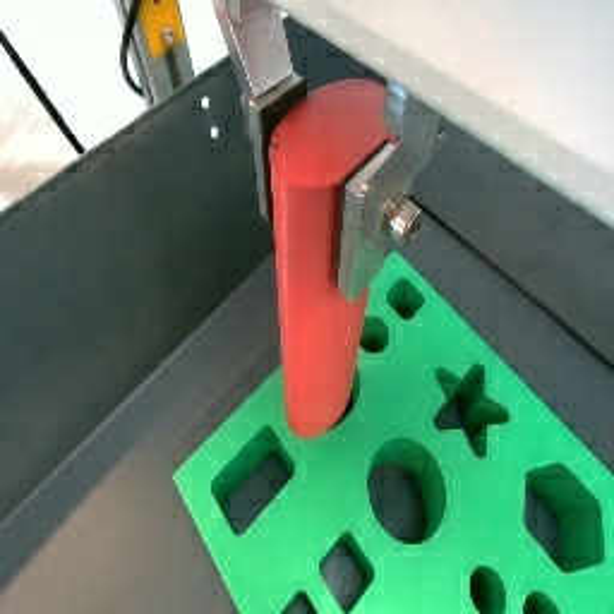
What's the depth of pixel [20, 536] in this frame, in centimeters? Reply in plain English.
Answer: The camera is 28.8 cm from pixel [20, 536].
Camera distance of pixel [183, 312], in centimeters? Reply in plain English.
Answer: About 34.6 cm.
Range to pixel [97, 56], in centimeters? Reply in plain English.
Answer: About 47.2 cm.
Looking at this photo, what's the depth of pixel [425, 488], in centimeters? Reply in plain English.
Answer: Approximately 28.2 cm.
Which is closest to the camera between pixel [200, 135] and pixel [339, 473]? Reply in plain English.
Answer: Pixel [339, 473] is closest.
